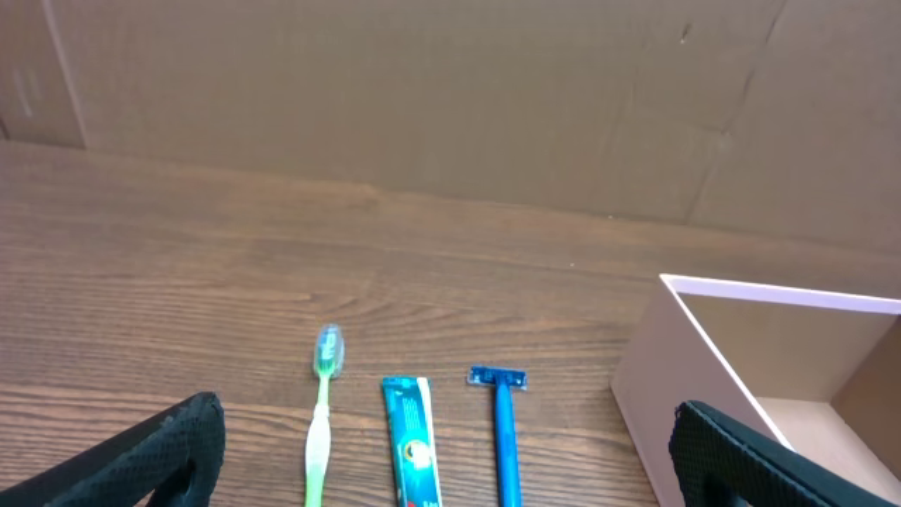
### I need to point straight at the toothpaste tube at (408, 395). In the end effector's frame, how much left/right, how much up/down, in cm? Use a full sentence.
Move the gripper 2.8 centimetres to the left and 14.3 centimetres down.

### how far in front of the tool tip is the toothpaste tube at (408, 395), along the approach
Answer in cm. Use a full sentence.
To be level with the toothpaste tube at (408, 395), the gripper must still advance 15.9 centimetres.

